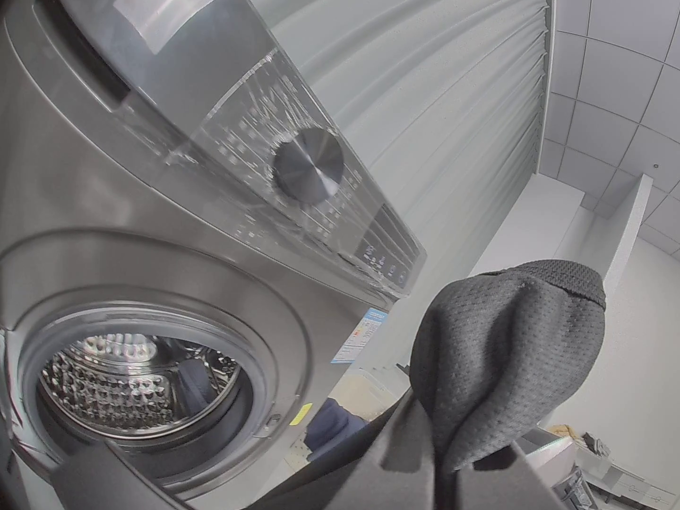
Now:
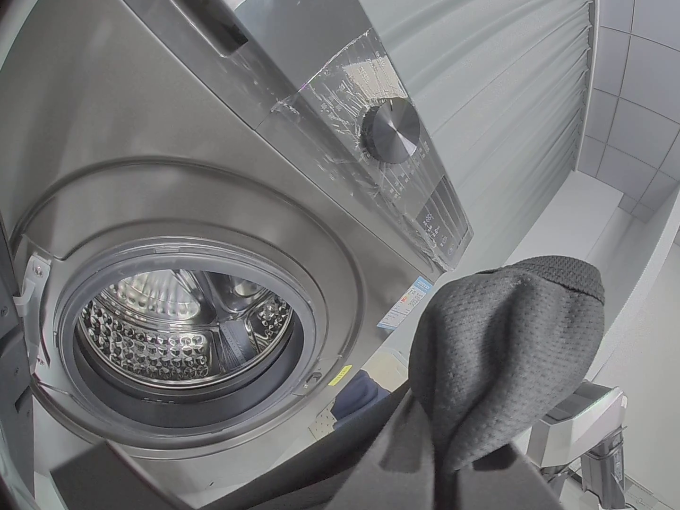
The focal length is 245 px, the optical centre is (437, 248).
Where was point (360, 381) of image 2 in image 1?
[329, 410]
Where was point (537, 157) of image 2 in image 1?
[497, 163]
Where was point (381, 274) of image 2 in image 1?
[325, 313]
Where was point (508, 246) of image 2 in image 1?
[471, 257]
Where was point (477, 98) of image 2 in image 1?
[432, 108]
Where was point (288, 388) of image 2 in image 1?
[249, 432]
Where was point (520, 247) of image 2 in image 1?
[487, 253]
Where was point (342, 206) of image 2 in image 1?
[266, 253]
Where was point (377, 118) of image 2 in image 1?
[287, 155]
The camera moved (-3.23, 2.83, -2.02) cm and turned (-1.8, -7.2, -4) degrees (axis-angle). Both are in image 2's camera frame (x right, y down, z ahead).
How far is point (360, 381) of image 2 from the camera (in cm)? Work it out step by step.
In image 1: (329, 410)
Lens distortion: too large to triangulate
Estimated depth ≈ 63.1 cm
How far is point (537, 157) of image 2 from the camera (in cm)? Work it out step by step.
In image 1: (497, 163)
Lens distortion: too large to triangulate
Estimated depth ≈ 175.6 cm
